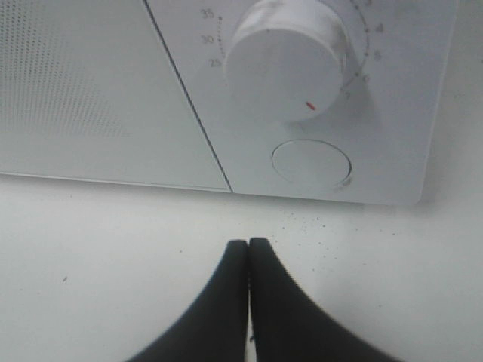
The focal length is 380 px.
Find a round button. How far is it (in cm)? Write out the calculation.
Pixel: (311, 162)
Edges: (272, 163), (349, 163)
Span in pixels = 349 − 272 = 77 px
Real span ≈ 3.3 cm
Distance = focal length × real span / span in pixels = 380 × 3.3 / 77 = 16.3 cm
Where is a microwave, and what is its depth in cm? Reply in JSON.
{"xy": [287, 98], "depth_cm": 11.6}
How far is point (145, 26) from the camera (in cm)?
12.8
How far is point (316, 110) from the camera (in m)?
0.116
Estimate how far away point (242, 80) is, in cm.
11.5
